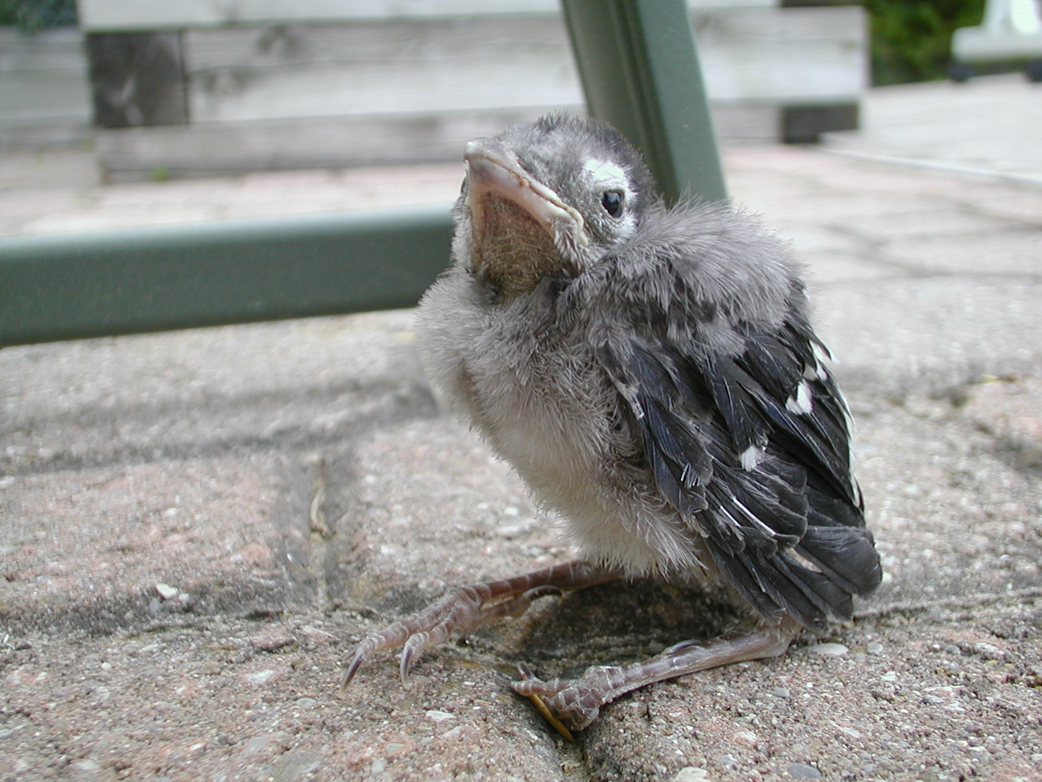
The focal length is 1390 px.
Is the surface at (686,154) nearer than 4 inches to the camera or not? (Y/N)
N.
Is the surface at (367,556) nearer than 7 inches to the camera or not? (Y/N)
N.
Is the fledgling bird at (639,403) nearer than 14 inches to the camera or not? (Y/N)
Y.
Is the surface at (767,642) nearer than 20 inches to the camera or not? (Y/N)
Y.
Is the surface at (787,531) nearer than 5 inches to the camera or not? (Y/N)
N.
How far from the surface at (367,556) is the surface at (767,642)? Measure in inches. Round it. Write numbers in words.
Three inches.
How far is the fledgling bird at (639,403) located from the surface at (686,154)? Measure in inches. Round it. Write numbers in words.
Three inches.
